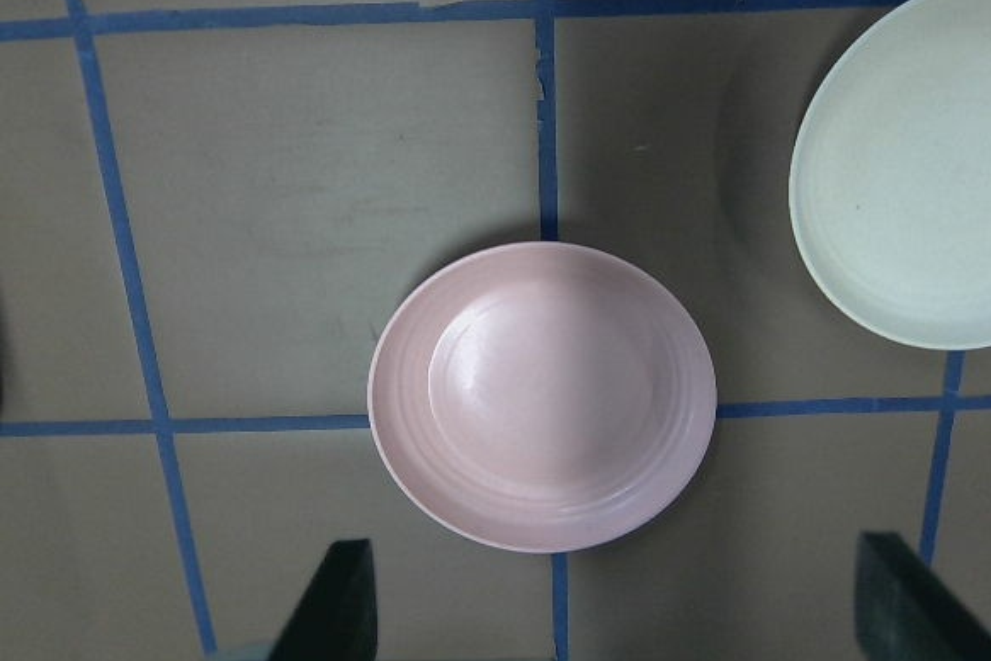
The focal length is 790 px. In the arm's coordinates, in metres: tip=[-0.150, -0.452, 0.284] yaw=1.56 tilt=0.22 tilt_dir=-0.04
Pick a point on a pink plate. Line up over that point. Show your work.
Pink plate: pixel (541, 378)
Going straight down, the gripper lands at: (573, 200)
Error right in the image ≈ -0.019 m
Error up in the image ≈ -0.110 m
Image right, in the arm's axes = (cos(yaw), sin(yaw)) = (cos(1.56), sin(1.56)) = (0.011, 1.000)
Image up, in the arm's axes = (-sin(yaw), cos(yaw)) = (-1.000, 0.011)
Move = error right × image right + error up × image up = -0.019 × (0.011, 1.000) + (-0.110) × (-1.000, 0.011) = (0.110, -0.020) m
New position = tip + move = (-0.150, -0.452) + (0.110, -0.020) = (-0.040, -0.472) m
Distance to move = √(0.110² + (-0.020)²) = 0.112 m
Lined up already (within 0.02 m)? 0.112 ≥ 0.02, so no
